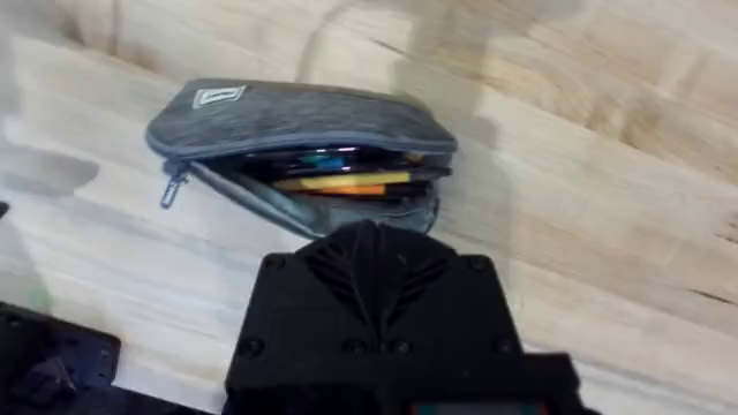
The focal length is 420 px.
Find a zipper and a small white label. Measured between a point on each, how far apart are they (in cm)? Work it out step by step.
Zipper: pixel (178, 179), depth ≈ 31.3 cm
Small white label: pixel (211, 96), depth ≈ 31.7 cm
Difference in the image plane ≈ 6.7 cm
Depth difference = 31.7 − 31.3 = 0.4 cm
Distance = √(difference in the image plane² + depth difference²) = √(6.7² + 0.4²) = 6.7 cm
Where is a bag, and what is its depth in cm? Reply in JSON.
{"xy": [232, 117], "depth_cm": 29.0}
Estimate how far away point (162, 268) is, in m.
0.424
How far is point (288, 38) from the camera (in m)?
0.342
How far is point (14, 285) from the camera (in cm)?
43.4
